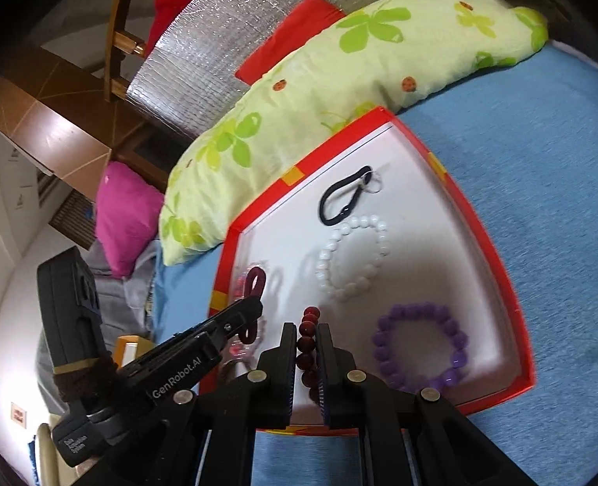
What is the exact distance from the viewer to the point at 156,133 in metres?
0.843

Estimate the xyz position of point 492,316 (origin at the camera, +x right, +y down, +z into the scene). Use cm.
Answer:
(9.9, 3.5, 8.9)

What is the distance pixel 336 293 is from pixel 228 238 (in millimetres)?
215

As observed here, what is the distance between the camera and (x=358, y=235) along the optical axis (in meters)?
0.185

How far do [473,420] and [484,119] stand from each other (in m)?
0.233

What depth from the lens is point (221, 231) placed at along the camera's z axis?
0.375m

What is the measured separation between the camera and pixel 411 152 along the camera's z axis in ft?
0.619

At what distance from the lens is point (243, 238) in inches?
13.77

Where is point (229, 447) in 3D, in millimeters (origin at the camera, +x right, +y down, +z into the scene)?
(-17, 47, 39)

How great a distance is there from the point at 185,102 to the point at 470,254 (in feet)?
3.375

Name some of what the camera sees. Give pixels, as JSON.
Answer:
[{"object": "dark red bead bracelet", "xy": [307, 343]}, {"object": "purple bracelet", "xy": [419, 349]}]

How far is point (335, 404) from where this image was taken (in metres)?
0.061

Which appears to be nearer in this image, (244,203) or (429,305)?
(429,305)

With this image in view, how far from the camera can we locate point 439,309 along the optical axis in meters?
0.109

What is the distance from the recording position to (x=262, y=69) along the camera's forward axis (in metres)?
0.636

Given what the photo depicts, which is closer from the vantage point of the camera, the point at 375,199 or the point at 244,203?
the point at 375,199

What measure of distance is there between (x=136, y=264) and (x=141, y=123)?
617mm

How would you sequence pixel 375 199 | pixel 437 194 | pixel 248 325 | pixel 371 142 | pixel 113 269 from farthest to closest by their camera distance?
pixel 113 269, pixel 371 142, pixel 375 199, pixel 248 325, pixel 437 194
